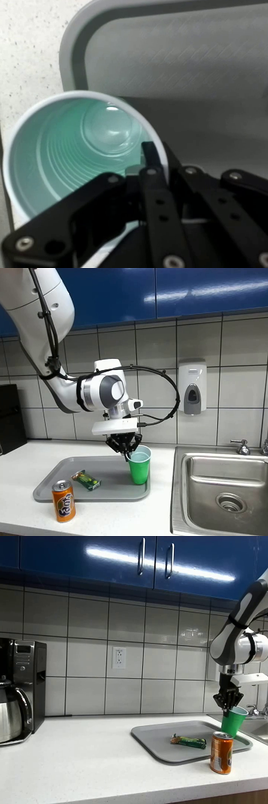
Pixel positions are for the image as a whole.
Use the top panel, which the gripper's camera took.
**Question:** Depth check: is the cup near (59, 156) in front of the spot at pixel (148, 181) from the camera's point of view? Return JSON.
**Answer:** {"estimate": false}

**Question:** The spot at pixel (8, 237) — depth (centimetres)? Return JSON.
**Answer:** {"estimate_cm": 8.5}

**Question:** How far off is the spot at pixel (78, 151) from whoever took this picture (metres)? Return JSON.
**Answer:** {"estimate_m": 0.239}

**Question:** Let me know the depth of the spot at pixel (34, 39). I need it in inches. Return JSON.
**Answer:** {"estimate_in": 9.5}

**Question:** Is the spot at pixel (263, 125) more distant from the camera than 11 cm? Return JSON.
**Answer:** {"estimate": true}

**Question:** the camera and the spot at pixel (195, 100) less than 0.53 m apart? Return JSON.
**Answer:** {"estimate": true}

